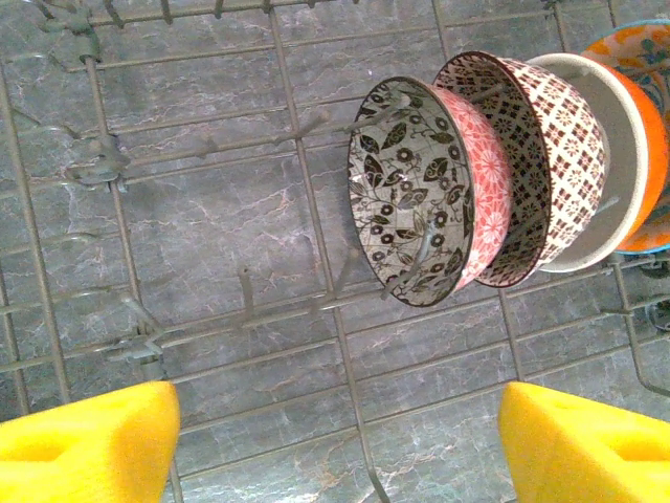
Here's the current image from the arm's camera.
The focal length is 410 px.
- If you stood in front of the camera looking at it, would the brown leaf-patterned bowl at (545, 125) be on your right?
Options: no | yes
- no
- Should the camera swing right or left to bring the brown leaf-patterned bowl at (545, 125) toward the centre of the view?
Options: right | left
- right
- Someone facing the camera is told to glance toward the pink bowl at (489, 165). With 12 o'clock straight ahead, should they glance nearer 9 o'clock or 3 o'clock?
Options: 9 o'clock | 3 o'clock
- 9 o'clock
